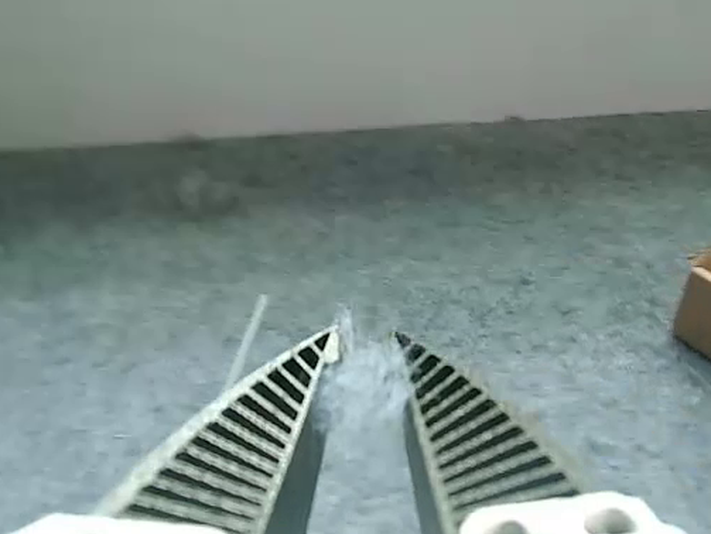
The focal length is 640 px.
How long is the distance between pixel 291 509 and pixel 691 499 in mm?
198

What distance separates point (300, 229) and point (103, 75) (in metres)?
0.178

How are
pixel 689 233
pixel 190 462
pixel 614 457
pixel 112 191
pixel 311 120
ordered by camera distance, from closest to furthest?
pixel 190 462, pixel 614 457, pixel 689 233, pixel 112 191, pixel 311 120

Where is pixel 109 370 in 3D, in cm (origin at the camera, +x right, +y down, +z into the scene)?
(-10.9, 4.6, 29.2)

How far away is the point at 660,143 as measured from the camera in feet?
1.487

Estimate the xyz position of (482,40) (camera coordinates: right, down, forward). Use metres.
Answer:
(0.090, -0.161, 0.445)

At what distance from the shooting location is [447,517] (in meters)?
0.086

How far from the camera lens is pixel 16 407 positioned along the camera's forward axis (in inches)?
10.95

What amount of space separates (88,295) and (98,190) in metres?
0.102

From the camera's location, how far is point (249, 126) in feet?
1.507

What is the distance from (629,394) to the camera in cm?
27.5

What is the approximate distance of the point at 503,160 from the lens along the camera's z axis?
1.425ft

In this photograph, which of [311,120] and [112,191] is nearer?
[112,191]

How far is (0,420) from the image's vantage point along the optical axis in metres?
0.273

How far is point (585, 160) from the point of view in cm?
43.4

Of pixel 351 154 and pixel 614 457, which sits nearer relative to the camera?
pixel 614 457

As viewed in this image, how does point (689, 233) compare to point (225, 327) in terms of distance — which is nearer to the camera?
point (225, 327)

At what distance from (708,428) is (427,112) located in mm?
294

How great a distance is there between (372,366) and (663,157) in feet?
1.285

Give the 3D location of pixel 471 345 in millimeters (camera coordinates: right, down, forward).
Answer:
(54, 37, 299)

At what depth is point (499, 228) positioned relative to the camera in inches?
14.68

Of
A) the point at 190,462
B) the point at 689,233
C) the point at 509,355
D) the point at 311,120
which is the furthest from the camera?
the point at 311,120

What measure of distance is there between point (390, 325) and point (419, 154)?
172mm
